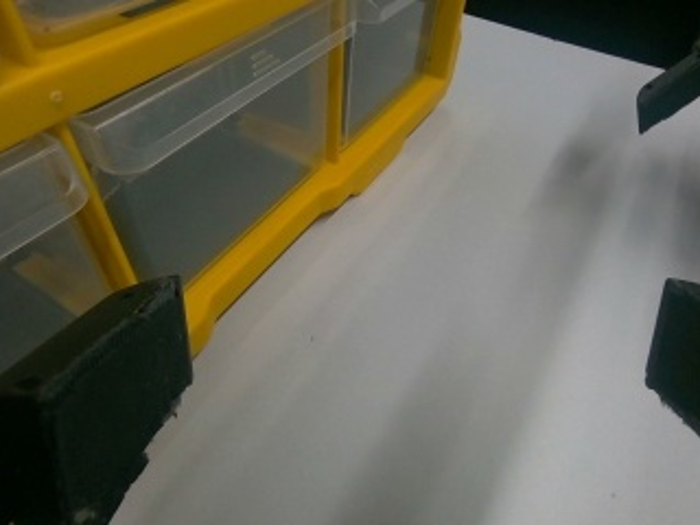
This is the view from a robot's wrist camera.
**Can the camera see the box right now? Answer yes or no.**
Yes

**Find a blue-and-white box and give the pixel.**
There isn't a blue-and-white box in this view.

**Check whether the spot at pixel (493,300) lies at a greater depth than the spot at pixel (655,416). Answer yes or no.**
Yes

